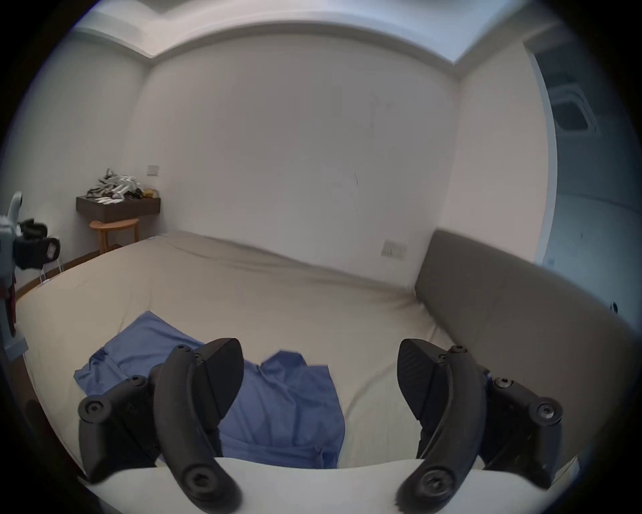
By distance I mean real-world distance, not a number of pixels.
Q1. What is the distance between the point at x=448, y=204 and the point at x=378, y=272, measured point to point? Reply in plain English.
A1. Looks like 72.7 centimeters.

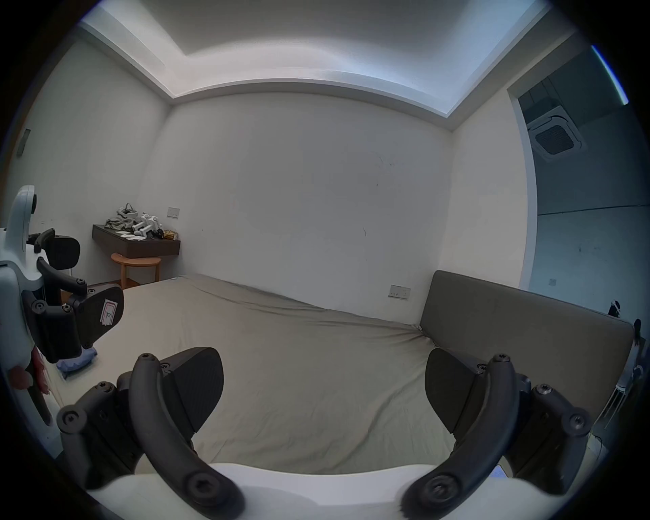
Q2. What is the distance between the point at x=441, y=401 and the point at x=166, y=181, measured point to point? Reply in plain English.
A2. Looks like 237.4 centimeters.

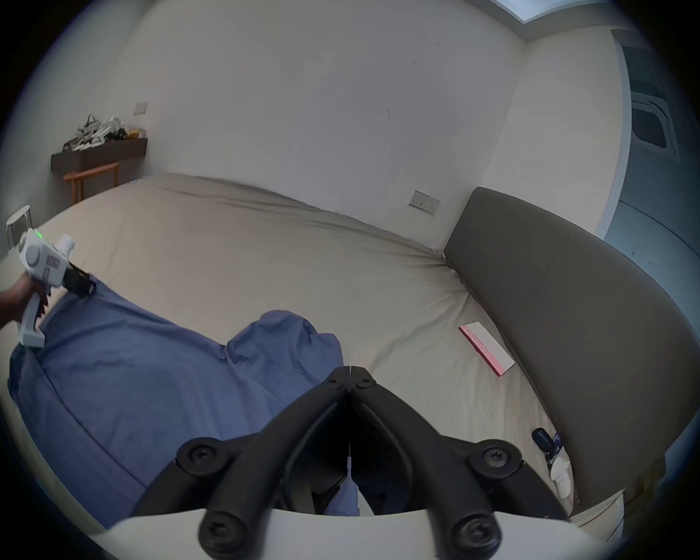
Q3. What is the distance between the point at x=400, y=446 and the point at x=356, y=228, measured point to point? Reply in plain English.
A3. Looks like 107.7 centimeters.

